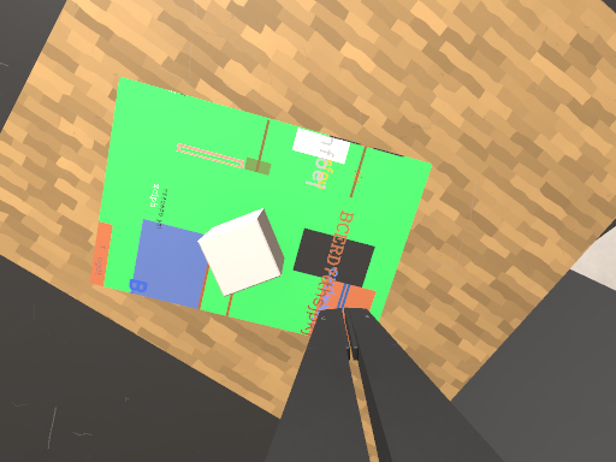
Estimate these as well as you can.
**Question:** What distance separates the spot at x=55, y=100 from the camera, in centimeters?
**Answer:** approximately 27 cm

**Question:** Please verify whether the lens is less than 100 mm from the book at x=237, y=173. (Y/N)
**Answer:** N

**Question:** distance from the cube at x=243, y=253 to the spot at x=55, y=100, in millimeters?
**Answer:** approximately 183 mm

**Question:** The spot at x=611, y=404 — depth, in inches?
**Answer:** approximately 20 in

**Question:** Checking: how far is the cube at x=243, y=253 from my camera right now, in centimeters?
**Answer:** approximately 23 cm

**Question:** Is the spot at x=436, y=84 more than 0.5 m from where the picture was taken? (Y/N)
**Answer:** N

